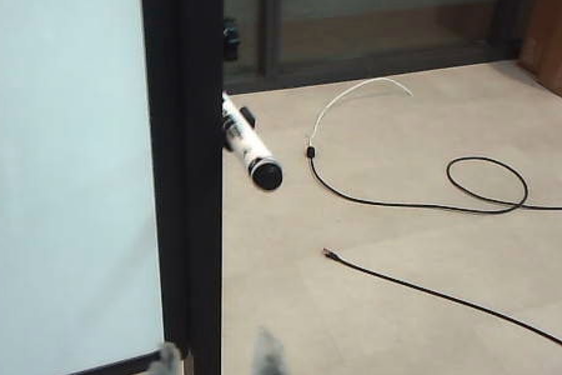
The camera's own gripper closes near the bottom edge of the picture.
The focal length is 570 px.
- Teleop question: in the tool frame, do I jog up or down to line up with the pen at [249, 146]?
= down
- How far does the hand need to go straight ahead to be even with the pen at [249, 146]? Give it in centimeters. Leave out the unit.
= 18
